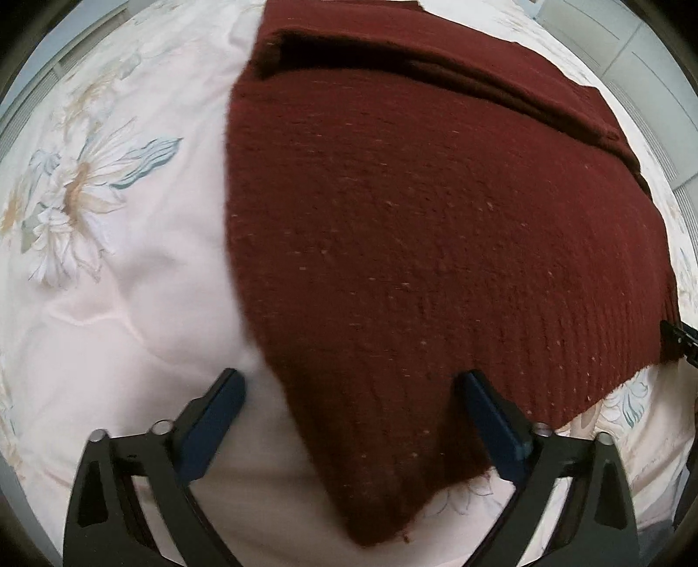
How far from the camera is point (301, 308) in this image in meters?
0.099

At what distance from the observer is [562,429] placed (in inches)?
3.78

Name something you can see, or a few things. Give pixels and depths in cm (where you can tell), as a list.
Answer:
- flowered bedspread (109, 271)
- dark red knitted sweater (436, 227): 11.2 cm

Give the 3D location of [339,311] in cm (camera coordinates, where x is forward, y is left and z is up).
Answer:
(10.0, 0.4, -0.7)

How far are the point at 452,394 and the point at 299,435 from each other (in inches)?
2.45

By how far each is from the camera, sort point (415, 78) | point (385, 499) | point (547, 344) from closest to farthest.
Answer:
point (385, 499), point (547, 344), point (415, 78)

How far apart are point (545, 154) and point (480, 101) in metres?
0.062

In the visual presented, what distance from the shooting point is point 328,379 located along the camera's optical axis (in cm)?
9.4

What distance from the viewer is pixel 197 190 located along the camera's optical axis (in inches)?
4.50

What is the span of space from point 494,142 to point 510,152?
0.49 inches

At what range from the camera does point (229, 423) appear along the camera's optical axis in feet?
0.271

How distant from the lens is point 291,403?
0.093 metres

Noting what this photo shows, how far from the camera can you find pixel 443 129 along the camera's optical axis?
0.421ft

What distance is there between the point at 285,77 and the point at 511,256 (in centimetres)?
17.1

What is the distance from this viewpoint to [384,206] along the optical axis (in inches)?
4.39

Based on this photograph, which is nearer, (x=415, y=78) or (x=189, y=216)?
(x=189, y=216)

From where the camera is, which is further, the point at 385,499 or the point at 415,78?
the point at 415,78

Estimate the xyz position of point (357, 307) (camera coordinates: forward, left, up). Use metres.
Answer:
(0.101, -0.002, -0.005)
